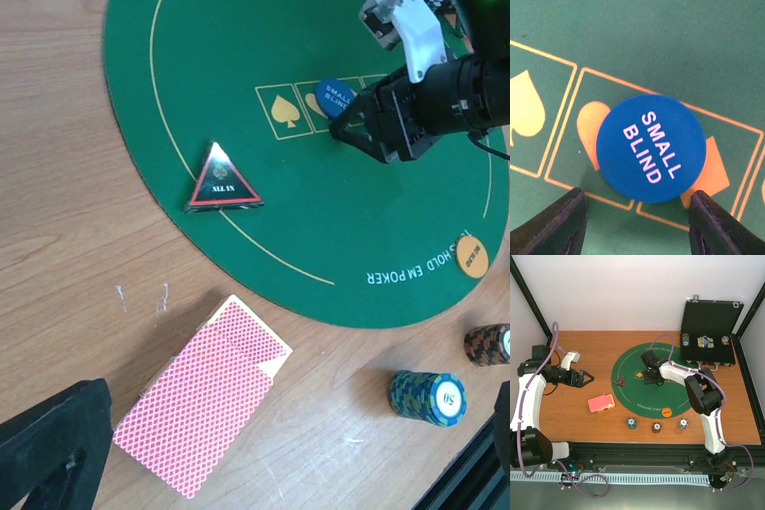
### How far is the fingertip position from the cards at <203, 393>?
about 19.4cm

